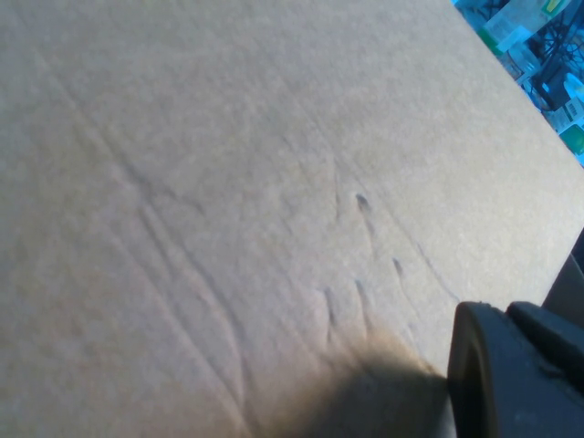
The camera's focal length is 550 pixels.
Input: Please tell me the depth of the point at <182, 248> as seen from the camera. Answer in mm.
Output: approximately 118 millimeters
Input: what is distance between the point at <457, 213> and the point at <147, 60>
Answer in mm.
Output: approximately 114 millimeters
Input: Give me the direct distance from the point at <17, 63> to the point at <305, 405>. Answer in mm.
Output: approximately 93 millimeters
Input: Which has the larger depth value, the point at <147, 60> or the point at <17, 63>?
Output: the point at <147, 60>
